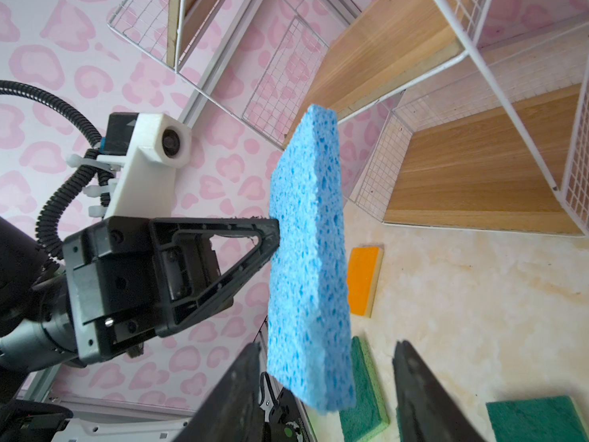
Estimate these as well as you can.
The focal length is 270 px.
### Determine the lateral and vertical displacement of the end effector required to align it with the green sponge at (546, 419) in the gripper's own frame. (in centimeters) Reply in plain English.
Needs 19.0 cm right and 16.7 cm down to point at the green sponge at (546, 419).

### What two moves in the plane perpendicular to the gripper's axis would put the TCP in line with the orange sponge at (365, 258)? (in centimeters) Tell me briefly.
Go 8.0 cm right and 22.2 cm down.

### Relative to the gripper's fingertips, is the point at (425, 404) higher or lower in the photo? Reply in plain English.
The point at (425, 404) is lower in the photo.

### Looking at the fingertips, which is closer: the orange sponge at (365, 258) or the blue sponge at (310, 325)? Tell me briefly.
the blue sponge

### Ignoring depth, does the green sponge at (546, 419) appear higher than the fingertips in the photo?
No.

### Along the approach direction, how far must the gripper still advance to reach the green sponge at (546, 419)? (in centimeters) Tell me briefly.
Still 6.2 cm.

